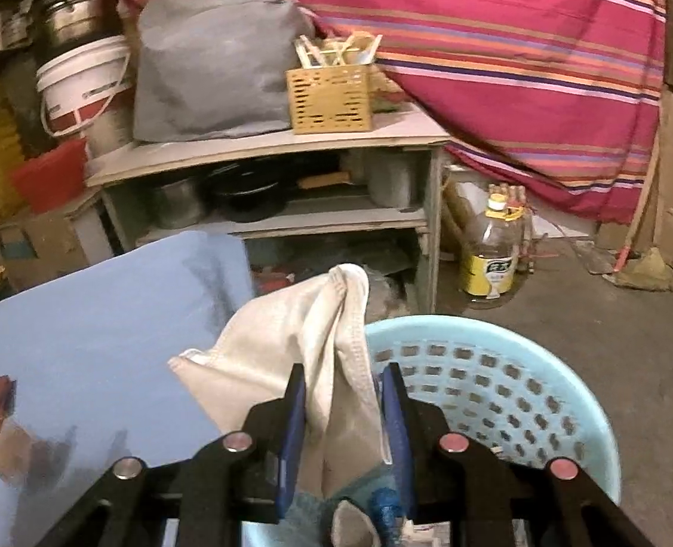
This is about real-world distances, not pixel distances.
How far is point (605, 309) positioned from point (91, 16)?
69.38 inches

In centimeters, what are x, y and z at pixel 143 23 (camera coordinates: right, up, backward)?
(-46.0, 59.2, -62.9)

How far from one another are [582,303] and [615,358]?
0.248 m

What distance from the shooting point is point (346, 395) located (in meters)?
0.113

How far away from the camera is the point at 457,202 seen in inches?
41.11

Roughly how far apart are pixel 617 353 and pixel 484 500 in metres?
1.113

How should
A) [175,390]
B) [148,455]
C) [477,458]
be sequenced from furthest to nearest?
[175,390], [148,455], [477,458]

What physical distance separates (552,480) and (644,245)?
1536 millimetres

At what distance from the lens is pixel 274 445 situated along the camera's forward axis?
0.075 metres

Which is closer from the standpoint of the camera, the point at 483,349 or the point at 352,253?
the point at 483,349

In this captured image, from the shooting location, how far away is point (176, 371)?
132mm

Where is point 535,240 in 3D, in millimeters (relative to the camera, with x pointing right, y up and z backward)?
(773, 132, -1279)

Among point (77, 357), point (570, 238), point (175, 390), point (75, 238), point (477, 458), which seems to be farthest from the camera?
point (570, 238)

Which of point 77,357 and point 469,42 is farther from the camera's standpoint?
point 469,42

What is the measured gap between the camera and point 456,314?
3.378ft

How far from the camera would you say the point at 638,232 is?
1043mm

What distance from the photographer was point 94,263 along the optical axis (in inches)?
26.91

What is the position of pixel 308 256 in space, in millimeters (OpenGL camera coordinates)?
(-79, 47, -1037)

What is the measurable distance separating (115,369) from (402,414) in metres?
0.319

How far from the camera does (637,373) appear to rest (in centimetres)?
74.7

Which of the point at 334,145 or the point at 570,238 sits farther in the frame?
the point at 570,238

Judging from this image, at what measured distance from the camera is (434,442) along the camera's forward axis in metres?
0.077

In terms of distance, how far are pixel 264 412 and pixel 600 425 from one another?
234mm
